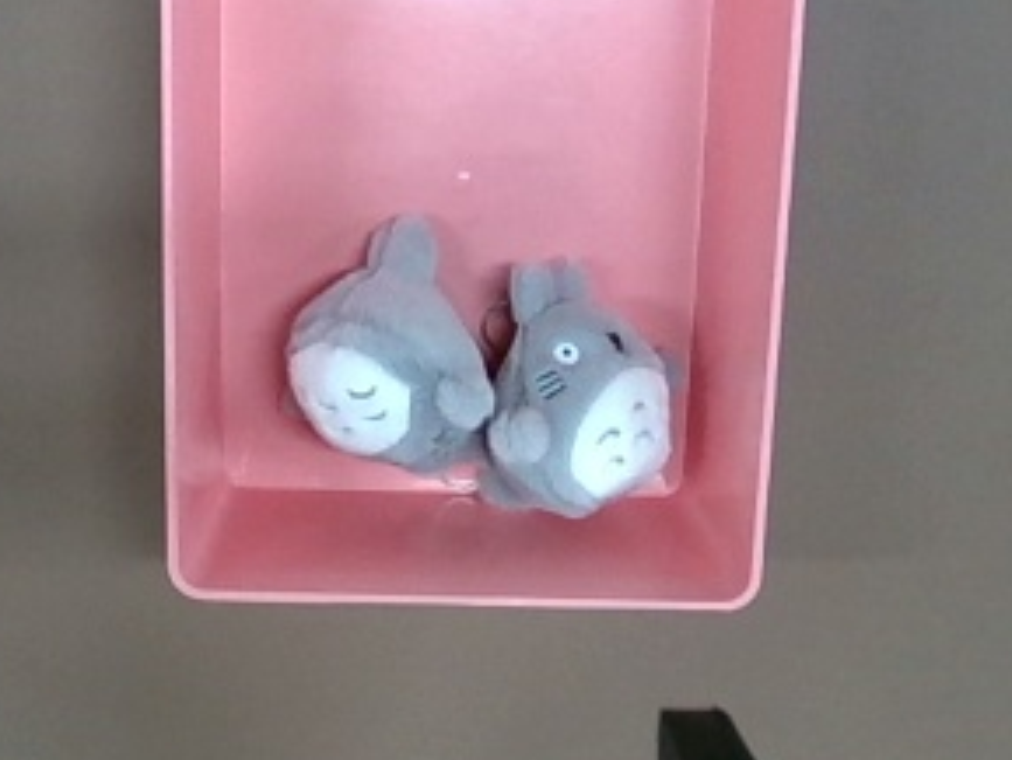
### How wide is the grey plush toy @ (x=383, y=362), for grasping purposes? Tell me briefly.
The grey plush toy @ (x=383, y=362) has a width of 7.8 cm.

